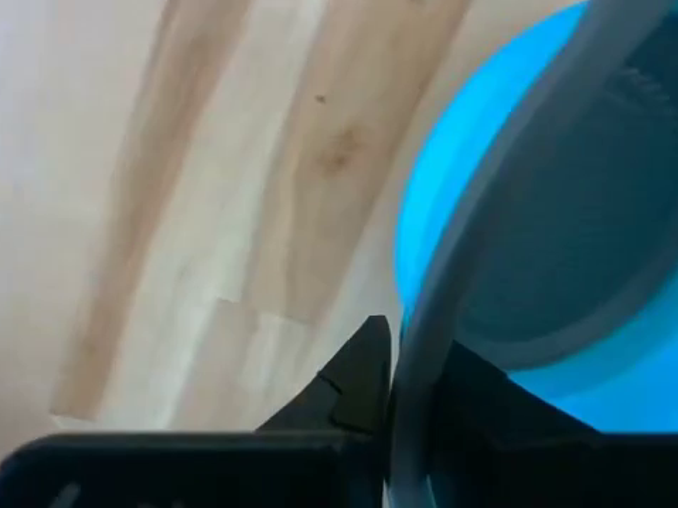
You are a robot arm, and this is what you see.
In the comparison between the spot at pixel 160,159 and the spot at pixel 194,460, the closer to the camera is the spot at pixel 194,460.
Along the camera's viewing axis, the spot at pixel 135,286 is 167mm out.
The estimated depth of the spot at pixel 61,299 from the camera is 165mm.
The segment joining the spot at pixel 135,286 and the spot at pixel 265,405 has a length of 73mm.
